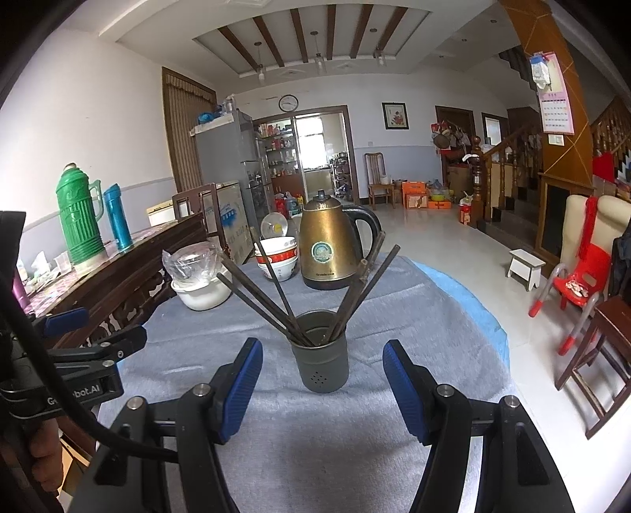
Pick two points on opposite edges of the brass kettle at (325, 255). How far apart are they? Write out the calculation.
Real size ≈ 22.6 cm
Opposite edges: (312, 288), (348, 204)
Size in pixels = √((348 − 312)² + (288 − 204)²) = 91 px
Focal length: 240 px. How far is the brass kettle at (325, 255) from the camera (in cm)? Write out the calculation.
Depth = focal length × real size / size in pixels = 240 × 22.6 / 91 = 59.6 cm
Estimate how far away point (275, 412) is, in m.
0.306
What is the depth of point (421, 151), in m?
4.050
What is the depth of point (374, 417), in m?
0.279
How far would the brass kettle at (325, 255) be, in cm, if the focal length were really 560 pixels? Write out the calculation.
Depth = focal length × real size / size in pixels = 560 × 22.6 / 91 = 139.1 cm
